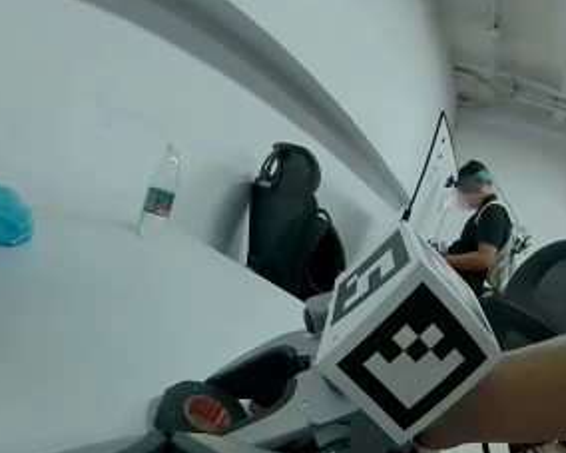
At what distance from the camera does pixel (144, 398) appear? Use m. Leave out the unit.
0.19
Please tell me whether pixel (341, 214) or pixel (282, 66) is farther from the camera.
pixel (341, 214)
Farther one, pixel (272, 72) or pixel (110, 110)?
pixel (272, 72)
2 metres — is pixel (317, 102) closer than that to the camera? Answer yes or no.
yes
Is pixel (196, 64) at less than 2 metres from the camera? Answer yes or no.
yes
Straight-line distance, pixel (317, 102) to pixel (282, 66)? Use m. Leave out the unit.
0.34
